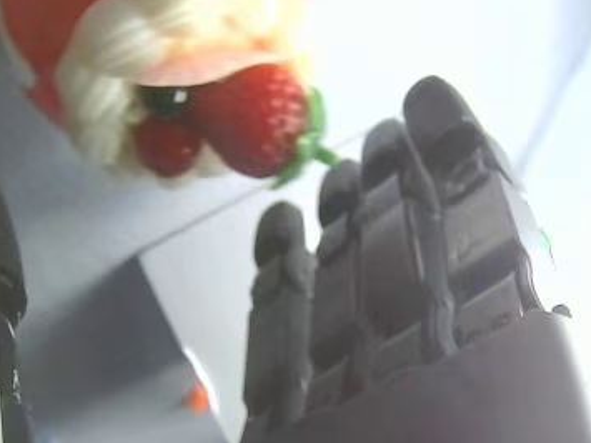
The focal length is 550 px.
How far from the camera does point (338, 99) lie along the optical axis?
240 millimetres

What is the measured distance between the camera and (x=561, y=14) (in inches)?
10.97

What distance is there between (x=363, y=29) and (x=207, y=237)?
0.107 meters

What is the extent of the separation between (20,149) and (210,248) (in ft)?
0.309

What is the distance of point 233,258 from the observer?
245 mm

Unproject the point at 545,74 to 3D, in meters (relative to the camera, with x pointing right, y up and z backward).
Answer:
(0.138, 0.080, -0.318)

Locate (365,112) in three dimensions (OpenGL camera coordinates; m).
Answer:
(0.031, 0.048, -0.257)

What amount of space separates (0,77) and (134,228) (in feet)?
0.308

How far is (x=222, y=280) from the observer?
24.1 centimetres

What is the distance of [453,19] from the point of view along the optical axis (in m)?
0.239

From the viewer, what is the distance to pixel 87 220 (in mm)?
217

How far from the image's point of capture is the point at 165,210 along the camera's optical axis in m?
0.238

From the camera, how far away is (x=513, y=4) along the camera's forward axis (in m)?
0.254

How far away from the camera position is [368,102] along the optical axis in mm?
252

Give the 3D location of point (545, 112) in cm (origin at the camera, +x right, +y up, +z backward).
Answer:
(15.6, 6.7, -35.7)
